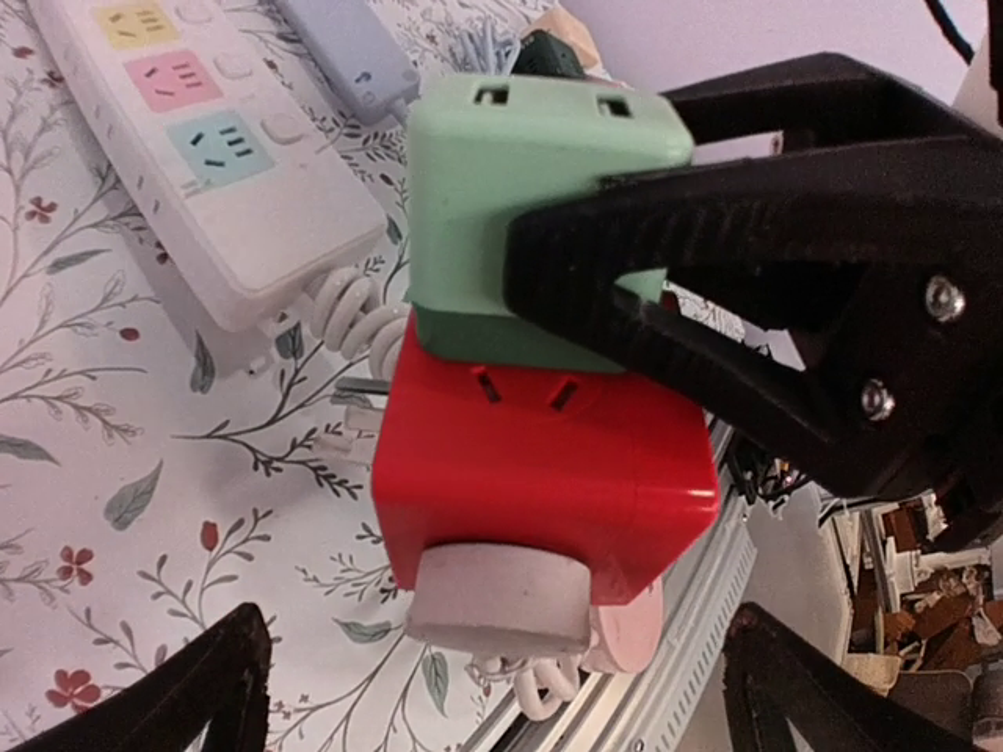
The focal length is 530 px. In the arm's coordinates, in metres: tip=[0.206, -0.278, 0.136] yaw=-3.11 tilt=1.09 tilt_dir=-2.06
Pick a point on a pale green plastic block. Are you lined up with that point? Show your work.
Pale green plastic block: pixel (499, 148)
Where the gripper would land if lowered straight down: (498, 645)
Offset right in the picture ≈ -0.042 m
Offset up in the picture ≈ 0.061 m
Picture right, in the arm's axes = (cos(yaw), sin(yaw)) = (cos(-3.11), sin(-3.11)) = (-1.000, -0.032)
Picture up, in the arm's axes = (-sin(yaw), cos(yaw)) = (0.032, -1.000)
Move = offset right × picture right + offset up × picture up = -0.042 × (-1.000, -0.032) + 0.061 × (0.032, -1.000) = (0.044, -0.060) m
New position = tip + move = (0.206, -0.278) + (0.044, -0.060) = (0.250, -0.338) m
Distance to move = √(0.044² + (-0.060)²) = 0.074 m
Lined up (within 0.02 m)? 0.074 ≥ 0.02, so no
